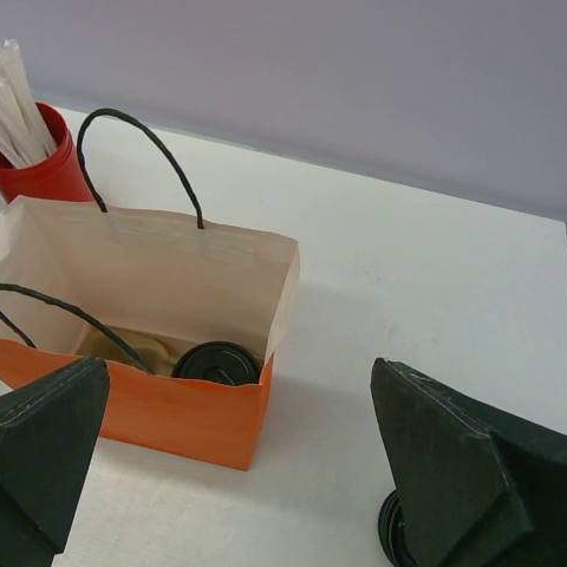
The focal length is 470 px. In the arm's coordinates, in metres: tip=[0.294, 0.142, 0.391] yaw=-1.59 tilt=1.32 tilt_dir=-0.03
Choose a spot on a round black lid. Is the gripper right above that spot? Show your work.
Round black lid: pixel (222, 363)
Spot straight below the gripper: (224, 442)
Gap right in the picture ~ -0.002 m
Gap up in the picture ~ 0.074 m
Picture right, in the arm's axes = (cos(yaw), sin(yaw)) = (cos(-1.59), sin(-1.59)) = (-0.019, -1.000)
Picture up, in the arm's axes = (-sin(yaw), cos(yaw)) = (1.000, -0.019)
Move = gap right * picture right + gap up * picture up = -0.002 * (-0.019, -1.000) + 0.074 * (1.000, -0.019) = (0.074, 0.001) m
New position = tip + move = (0.294, 0.142) + (0.074, 0.001) = (0.368, 0.143) m
Length of the move = sqrt(0.074**2 + 0.001**2) = 0.074 m
Lined up (within 0.02 m)? 0.074 >= 0.02, so no
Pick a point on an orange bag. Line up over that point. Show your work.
Orange bag: pixel (145, 272)
Spot straight below the gripper: (224, 442)
Gap right in the picture ~ -0.071 m
Gap up in the picture ~ 0.136 m
Picture right, in the arm's axes = (cos(yaw), sin(yaw)) = (cos(-1.59), sin(-1.59)) = (-0.019, -1.000)
Picture up, in the arm's axes = (-sin(yaw), cos(yaw)) = (1.000, -0.019)
Move = gap right * picture right + gap up * picture up = -0.071 * (-0.019, -1.000) + 0.136 * (1.000, -0.019) = (0.137, 0.068) m
New position = tip + move = (0.294, 0.142) + (0.137, 0.068) = (0.431, 0.210) m
Length of the move = sqrt(0.137**2 + 0.068**2) = 0.153 m
Already lined up (within 0.02 m)? 0.153 >= 0.02, so no
